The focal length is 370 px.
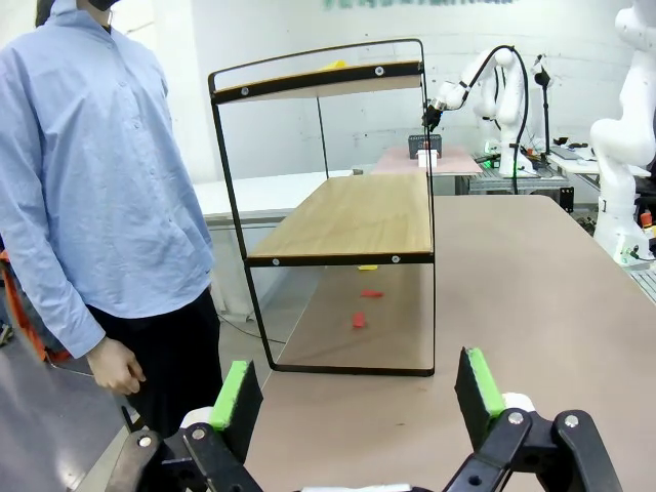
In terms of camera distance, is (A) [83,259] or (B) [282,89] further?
(A) [83,259]

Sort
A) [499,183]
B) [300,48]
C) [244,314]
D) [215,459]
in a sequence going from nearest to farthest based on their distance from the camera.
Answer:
[215,459] → [499,183] → [244,314] → [300,48]

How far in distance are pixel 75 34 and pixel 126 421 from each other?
1.286 metres

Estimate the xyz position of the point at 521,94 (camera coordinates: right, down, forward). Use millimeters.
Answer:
(961, -880, 1612)

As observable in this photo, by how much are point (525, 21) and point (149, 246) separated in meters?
3.532

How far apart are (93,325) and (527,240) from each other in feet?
2.729

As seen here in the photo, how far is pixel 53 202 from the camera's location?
0.446 meters

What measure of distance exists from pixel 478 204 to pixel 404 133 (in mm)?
2590

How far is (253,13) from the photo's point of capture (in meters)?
2.209

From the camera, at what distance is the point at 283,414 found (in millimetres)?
389

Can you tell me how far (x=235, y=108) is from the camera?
2098 mm

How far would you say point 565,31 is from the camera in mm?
2437

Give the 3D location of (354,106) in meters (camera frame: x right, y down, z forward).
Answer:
(0.175, -1.501, 3.281)

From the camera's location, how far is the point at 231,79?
79.19 inches

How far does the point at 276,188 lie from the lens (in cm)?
150.3

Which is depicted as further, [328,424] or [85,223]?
[85,223]

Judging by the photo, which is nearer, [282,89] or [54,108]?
[282,89]

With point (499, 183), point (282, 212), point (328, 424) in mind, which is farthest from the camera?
point (499, 183)

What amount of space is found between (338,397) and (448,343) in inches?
6.43

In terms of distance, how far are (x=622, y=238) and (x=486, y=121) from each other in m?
2.233

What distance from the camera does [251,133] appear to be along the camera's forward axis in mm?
2324

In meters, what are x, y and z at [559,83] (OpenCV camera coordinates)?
(2.050, -1.662, 2.674)

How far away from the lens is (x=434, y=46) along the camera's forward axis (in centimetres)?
280.8
